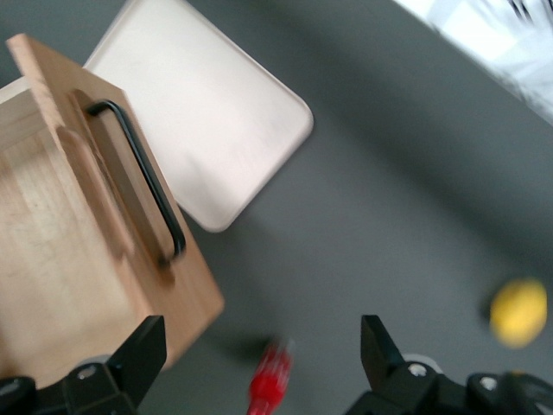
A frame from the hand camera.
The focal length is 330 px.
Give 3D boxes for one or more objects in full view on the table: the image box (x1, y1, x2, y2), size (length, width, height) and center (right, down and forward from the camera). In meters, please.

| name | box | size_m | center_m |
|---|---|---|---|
| yellow ball | [490, 278, 547, 348] | [0.109, 0.078, 0.058] | [0.367, 0.170, 0.494] |

